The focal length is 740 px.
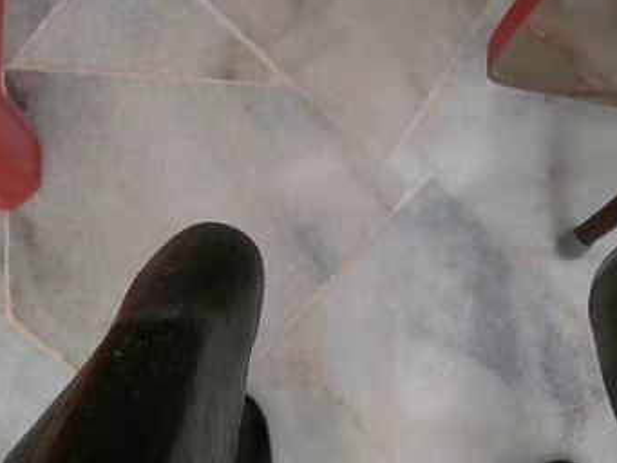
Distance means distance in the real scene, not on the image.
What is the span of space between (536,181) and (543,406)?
0.704ft

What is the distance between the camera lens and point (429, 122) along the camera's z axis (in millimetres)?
703

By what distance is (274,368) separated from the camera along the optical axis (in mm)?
650

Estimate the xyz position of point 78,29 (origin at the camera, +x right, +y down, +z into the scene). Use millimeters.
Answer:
(-201, -177, 676)

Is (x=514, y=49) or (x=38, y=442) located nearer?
(x=38, y=442)

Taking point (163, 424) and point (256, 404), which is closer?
point (163, 424)

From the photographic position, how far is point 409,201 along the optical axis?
689mm

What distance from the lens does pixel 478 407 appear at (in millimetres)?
665

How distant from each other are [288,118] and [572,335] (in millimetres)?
337

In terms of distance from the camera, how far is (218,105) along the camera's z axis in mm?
681

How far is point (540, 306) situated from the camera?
68.8 cm

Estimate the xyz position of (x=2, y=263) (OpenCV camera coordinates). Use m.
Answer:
(-0.253, 0.027, 0.639)

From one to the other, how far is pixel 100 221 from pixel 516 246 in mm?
379

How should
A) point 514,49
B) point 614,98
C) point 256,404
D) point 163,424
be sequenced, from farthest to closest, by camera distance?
1. point 256,404
2. point 614,98
3. point 514,49
4. point 163,424

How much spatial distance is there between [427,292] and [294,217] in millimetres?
140

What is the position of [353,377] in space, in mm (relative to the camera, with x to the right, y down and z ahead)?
(40, 131, 657)

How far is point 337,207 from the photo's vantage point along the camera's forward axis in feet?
2.230

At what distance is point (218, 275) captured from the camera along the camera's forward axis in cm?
9.0

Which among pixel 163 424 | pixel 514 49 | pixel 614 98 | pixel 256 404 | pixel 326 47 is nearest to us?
pixel 163 424

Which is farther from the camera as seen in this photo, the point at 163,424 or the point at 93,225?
the point at 93,225

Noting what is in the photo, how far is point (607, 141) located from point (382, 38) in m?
0.247

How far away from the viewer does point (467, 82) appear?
2.345 ft

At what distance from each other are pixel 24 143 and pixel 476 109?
40.3cm
